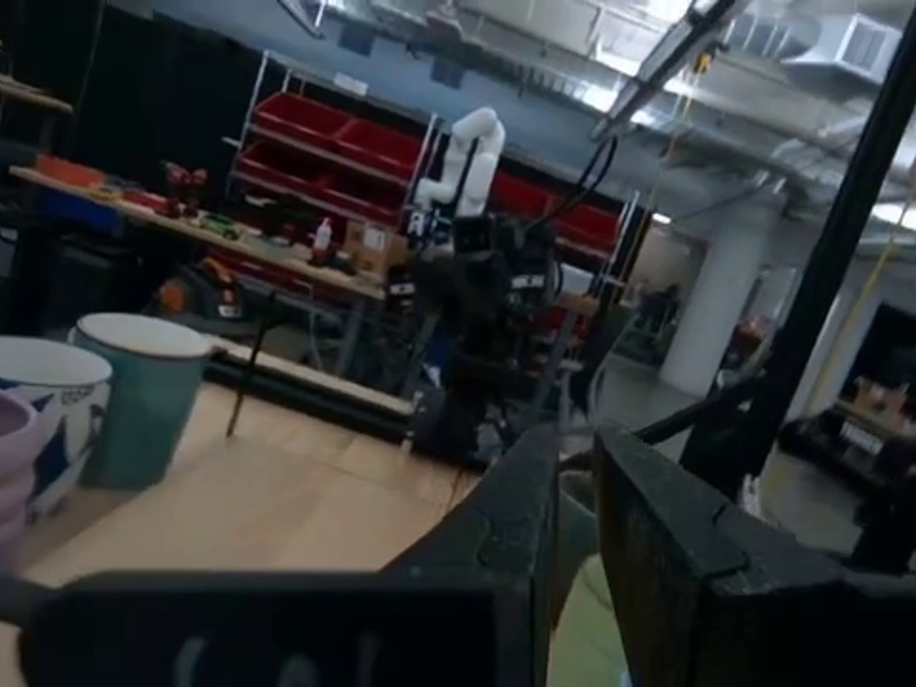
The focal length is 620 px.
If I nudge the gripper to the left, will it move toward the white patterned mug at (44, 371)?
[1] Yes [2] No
1
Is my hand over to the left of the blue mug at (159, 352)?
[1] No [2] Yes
1
